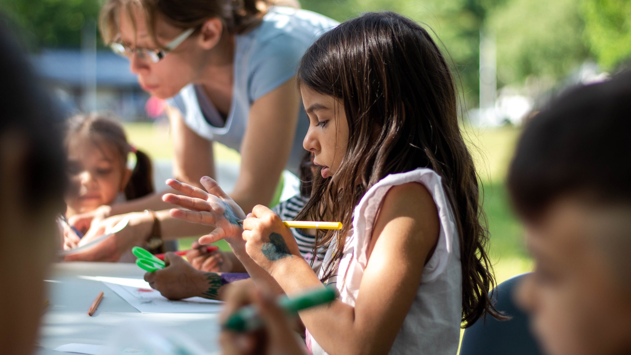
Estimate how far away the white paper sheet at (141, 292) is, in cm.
232.2
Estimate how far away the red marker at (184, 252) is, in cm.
245.5
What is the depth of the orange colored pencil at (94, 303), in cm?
227.3
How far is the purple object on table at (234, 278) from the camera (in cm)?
234.7
